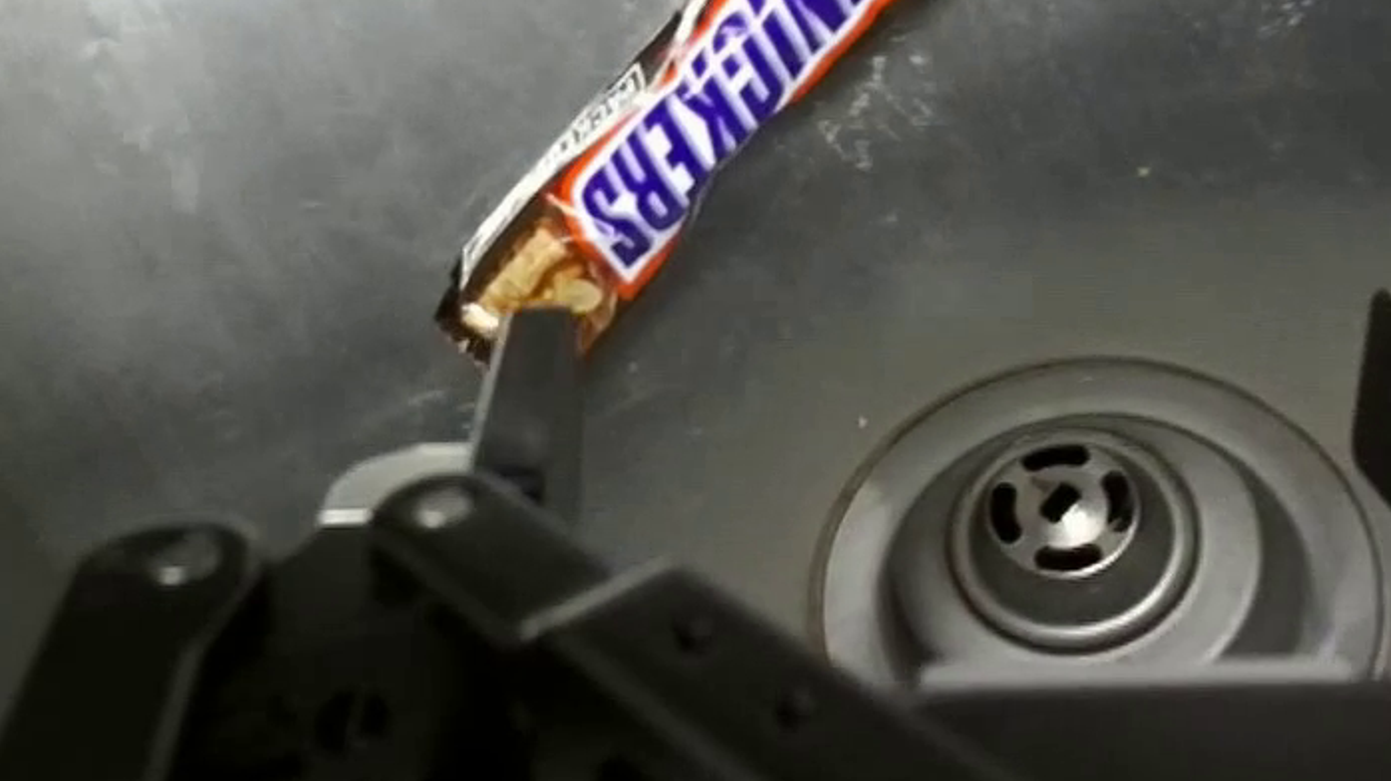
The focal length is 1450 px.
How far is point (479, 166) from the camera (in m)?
0.282
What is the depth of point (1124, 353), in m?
0.286
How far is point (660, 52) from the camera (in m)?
0.273
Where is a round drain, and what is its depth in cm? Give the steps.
Position in the image: (1103, 517)
Opposite edges: (831, 526), (1359, 510)
Size in pixels = √((1359 - 831)² + (526 - 510)²) = 528 px
Actual size ≈ 10.6 cm
Distance = focal length × actual size / size in pixels = 1450 × 10.6 / 528 = 29.1 cm
